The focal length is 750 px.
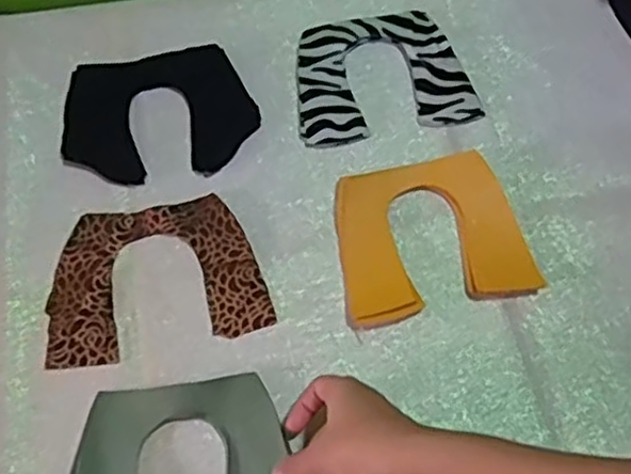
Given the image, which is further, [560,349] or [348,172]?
[348,172]

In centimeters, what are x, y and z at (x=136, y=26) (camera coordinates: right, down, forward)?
(-16.3, -19.3, 68.9)

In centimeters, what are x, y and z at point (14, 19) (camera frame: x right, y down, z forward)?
(-27.5, -19.9, 69.3)

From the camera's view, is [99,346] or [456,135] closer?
[99,346]

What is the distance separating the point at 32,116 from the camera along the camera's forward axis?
25.42 inches

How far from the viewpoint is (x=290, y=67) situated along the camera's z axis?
2.209ft

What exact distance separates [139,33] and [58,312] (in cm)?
26.4

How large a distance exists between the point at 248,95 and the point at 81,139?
0.479ft

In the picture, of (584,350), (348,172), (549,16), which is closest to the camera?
(584,350)

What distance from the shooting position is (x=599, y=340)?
571 mm

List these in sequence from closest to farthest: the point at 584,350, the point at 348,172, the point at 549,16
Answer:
the point at 584,350, the point at 348,172, the point at 549,16

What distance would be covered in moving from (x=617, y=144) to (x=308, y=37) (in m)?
0.295

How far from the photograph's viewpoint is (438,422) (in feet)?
1.816

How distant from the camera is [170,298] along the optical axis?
0.588m

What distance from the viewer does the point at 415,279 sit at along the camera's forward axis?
589 millimetres

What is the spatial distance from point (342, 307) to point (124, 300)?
167 mm

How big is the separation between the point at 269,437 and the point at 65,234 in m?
0.228

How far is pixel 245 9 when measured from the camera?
2.303 ft

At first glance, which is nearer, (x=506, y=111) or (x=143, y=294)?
(x=143, y=294)

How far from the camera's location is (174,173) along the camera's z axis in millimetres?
631

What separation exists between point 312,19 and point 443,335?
12.53 inches

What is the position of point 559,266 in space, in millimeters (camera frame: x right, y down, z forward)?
(193, 23, 592)

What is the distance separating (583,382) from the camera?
56.0cm
